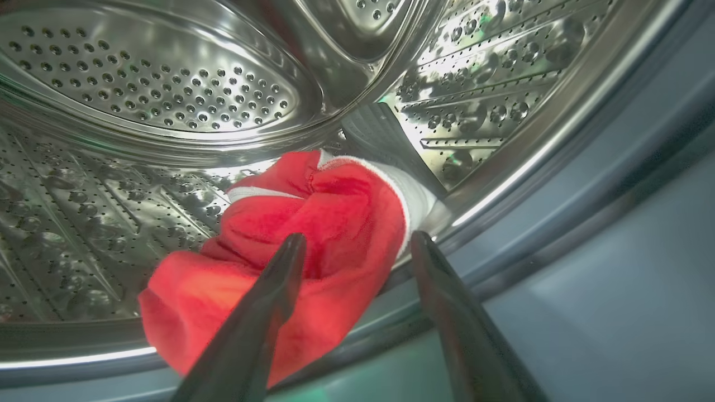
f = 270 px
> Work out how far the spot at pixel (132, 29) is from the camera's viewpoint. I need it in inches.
9.2 in
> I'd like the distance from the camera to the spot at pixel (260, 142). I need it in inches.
13.2 in
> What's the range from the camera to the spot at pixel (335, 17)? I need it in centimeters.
26.7 cm
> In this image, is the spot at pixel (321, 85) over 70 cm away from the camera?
no
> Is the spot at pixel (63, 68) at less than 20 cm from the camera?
no
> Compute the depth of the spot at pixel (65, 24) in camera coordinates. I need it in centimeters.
21.3 cm
